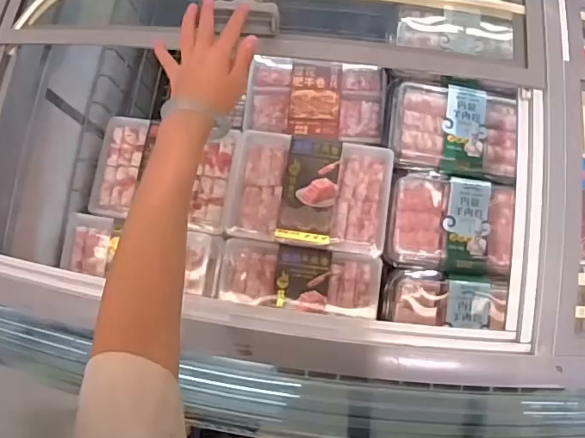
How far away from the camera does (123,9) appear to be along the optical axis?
2.843 ft

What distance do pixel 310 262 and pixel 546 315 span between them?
36.9 centimetres

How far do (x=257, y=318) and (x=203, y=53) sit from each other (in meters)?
0.271

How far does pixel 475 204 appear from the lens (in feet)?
2.589

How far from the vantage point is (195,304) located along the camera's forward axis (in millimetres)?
561

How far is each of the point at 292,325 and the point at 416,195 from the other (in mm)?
363

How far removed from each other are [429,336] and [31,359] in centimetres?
49.6

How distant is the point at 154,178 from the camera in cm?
41.2

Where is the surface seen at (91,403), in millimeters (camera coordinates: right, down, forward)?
(-129, 120, 309)

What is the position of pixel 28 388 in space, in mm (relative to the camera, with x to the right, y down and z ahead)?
(-380, 251, 670)

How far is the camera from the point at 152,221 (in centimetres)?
39.6

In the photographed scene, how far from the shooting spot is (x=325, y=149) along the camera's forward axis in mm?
798

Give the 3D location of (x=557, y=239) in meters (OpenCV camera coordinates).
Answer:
(0.273, 0.026, 0.502)

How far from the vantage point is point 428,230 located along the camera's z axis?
2.611ft

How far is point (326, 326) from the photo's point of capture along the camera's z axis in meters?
0.535

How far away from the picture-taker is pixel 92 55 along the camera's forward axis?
0.823 metres
